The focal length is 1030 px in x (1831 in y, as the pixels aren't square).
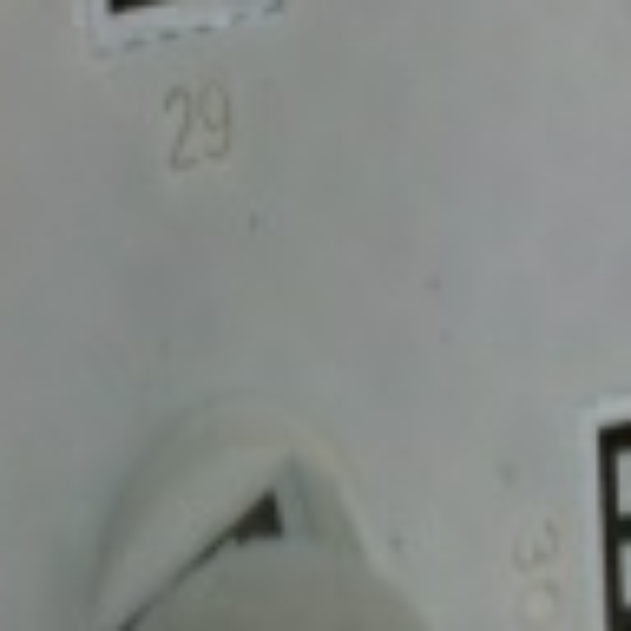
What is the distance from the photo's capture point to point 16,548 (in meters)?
0.14

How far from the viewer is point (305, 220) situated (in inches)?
5.82

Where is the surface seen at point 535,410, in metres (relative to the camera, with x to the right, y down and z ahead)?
(0.032, 0.008, 0.154)

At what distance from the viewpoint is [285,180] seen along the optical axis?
147 millimetres

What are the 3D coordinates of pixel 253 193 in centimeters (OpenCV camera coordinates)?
(-0.9, -1.0, 14.7)

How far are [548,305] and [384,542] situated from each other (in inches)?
1.20

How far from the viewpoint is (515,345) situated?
15.3 centimetres

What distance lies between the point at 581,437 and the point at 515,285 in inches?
0.64

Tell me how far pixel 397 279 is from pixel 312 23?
2.4 centimetres

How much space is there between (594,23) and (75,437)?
3.16 inches

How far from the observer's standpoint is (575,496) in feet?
0.51

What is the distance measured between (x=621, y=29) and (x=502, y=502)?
41 millimetres

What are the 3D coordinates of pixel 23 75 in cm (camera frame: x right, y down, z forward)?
(-4.0, -1.9, 14.2)

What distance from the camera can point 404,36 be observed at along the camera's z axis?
148mm

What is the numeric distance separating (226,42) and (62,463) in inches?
1.60

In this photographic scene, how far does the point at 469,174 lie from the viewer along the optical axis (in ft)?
0.49

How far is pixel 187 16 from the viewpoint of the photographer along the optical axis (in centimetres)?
14.4

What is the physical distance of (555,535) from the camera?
0.508 ft
